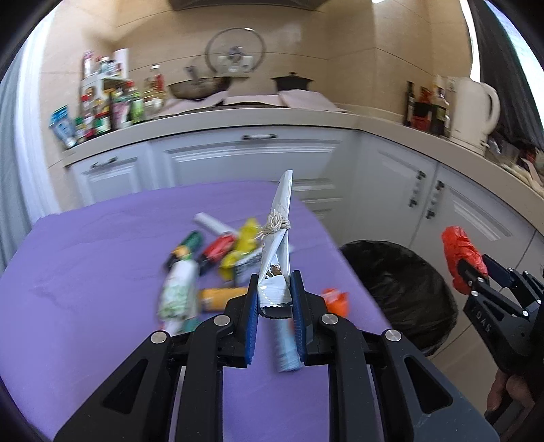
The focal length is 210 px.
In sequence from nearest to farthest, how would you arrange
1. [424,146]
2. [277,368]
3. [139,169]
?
[277,368]
[424,146]
[139,169]

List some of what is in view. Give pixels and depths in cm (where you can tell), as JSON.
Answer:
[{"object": "purple table", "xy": [85, 272]}, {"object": "bin", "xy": [401, 292], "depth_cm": 38.0}]

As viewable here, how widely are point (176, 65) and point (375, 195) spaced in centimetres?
122.9

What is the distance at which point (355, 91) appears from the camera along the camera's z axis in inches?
32.36

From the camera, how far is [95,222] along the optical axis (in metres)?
0.33

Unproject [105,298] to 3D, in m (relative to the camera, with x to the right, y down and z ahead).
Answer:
(-0.216, 0.090, 0.191)

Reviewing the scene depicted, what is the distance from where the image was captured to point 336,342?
0.211 ft

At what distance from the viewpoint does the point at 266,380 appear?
0.465ft

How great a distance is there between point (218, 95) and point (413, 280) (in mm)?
839

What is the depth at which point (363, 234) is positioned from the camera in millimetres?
843

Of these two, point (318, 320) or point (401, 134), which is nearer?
point (318, 320)

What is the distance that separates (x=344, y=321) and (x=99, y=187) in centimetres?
89.0

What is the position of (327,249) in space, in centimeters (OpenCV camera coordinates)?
(7.4, 2.9, 28.7)

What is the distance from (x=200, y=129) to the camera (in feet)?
1.95

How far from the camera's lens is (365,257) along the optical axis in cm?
42.0

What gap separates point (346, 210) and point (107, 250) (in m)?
0.93

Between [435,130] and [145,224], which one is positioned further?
[435,130]

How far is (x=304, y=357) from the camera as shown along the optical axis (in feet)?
0.22
